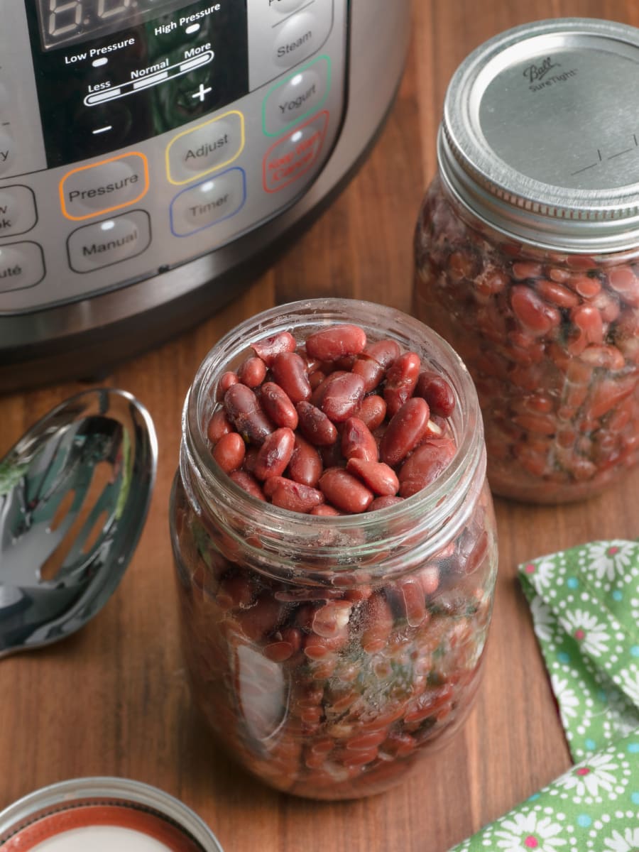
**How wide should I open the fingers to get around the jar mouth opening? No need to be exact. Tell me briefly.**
Best guess: 8 centimeters.

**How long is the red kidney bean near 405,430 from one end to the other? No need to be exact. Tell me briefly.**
That's around 2 centimeters.

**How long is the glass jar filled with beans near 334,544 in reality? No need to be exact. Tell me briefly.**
14 centimeters, roughly.

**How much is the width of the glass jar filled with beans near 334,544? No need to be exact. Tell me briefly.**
Best guess: 9 centimeters.

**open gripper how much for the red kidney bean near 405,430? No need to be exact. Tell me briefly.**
About 1 centimeter, judging by the image.

